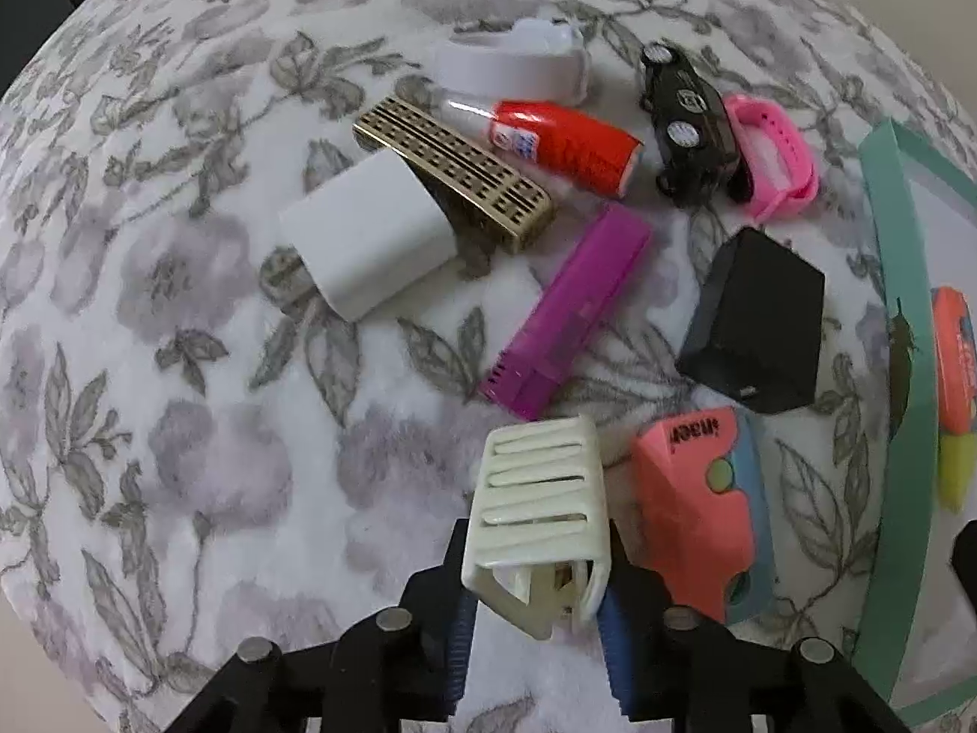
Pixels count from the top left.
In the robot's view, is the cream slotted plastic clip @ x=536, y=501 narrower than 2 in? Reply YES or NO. YES
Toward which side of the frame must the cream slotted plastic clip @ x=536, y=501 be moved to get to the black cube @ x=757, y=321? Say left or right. right
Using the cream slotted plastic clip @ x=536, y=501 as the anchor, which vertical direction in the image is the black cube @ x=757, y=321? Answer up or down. up
